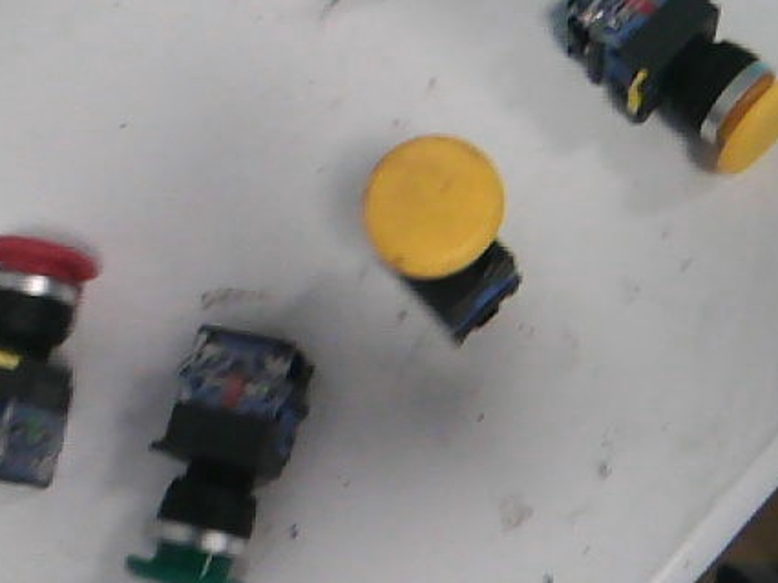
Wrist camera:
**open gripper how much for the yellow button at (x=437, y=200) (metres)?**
About 0.034 m.

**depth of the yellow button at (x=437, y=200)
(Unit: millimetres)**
216 mm, roughly.

